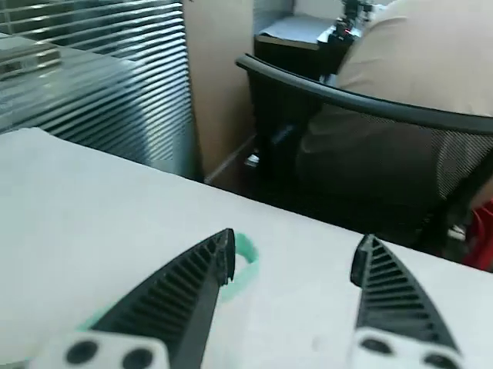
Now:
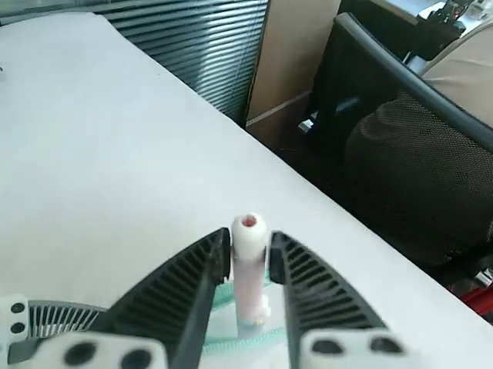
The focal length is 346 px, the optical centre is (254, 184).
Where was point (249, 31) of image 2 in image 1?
[180, 102]
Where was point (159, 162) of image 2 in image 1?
[123, 232]
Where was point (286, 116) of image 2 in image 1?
[241, 164]
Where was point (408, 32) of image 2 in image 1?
[318, 59]
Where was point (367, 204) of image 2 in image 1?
[334, 210]
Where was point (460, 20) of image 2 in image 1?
[353, 34]
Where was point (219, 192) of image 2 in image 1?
[188, 239]
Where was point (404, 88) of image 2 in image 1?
[314, 96]
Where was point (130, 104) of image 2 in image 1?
[82, 192]
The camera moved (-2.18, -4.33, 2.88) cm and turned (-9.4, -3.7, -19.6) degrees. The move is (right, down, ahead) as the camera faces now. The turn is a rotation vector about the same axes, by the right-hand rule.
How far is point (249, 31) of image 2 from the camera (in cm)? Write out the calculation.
In image 1: (180, 102)
Lens distortion: small
With the camera's turn undone = (180, 102) rotated by (9.4, 3.7, 19.6) degrees = (242, 23)
Parallax in y = 23 − 31 = -8 px, too small to triangulate
Estimated depth ≈ 111.0 cm
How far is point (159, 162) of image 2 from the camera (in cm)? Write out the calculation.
In image 1: (123, 232)
Lens distortion: small
With the camera's turn undone = (123, 232) rotated by (9.4, 3.7, 19.6) degrees = (149, 134)
Parallax in y = 134 − 162 = -28 px
Pixels from centre = 134 − 184 = -50 px
Depth = (focal length × move down − pixels from centre × move ahead) / parallax = (346 × (-4.33) − (-50) × 2.88) / (-28) = (-1498.18 − (-144)) / (-28) = -1354.18 / (-28) = 48.4 cm
